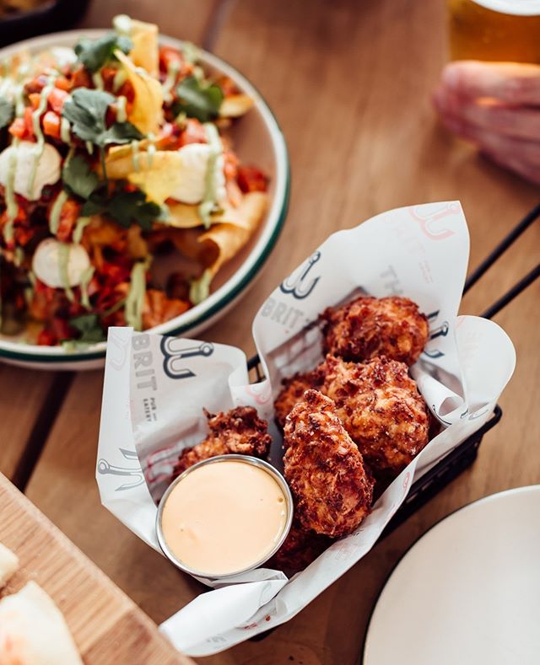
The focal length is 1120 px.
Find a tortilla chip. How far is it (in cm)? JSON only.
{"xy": [222, 235], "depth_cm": 64.8}
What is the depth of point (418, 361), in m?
0.560
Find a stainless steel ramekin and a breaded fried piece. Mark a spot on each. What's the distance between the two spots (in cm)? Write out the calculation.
Stainless steel ramekin: at (216, 462), depth ≈ 51.9 cm
Breaded fried piece: at (324, 469), depth ≈ 49.5 cm
Gap in the image plane ≈ 4.9 cm
Depth gap = 51.9 - 49.5 = 2.4 cm
Distance = √(gap in the image plane² + depth gap²) = √(4.9² + 2.4²) = 5.5 cm
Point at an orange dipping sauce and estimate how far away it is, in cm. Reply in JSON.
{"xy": [224, 516], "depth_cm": 50.1}
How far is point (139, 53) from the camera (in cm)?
65.8
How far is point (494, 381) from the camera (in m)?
0.518
